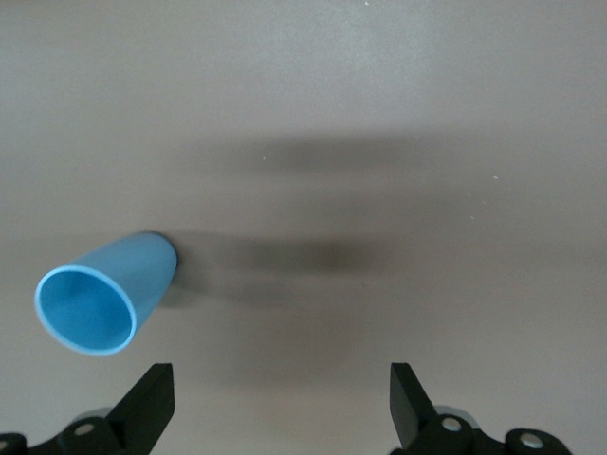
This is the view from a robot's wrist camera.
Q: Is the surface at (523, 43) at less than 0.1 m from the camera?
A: Nope.
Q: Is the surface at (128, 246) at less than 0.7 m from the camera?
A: Yep.
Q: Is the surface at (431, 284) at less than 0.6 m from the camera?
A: Yep.
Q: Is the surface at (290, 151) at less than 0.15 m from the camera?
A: Nope.
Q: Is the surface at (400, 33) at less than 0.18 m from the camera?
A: Nope.
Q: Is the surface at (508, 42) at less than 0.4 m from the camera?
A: Yep.
